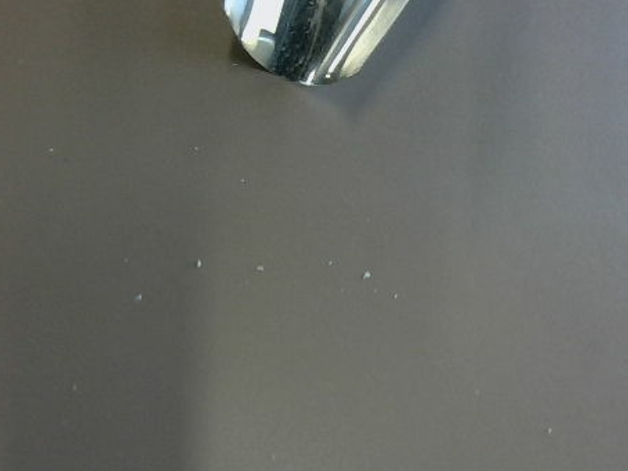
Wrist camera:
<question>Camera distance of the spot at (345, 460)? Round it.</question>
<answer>0.32 meters</answer>
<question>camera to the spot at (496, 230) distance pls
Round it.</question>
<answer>0.31 meters</answer>
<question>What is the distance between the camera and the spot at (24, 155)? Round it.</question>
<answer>0.31 meters</answer>
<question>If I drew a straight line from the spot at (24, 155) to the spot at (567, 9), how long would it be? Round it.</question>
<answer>0.27 meters</answer>
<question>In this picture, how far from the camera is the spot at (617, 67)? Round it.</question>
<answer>0.31 meters</answer>
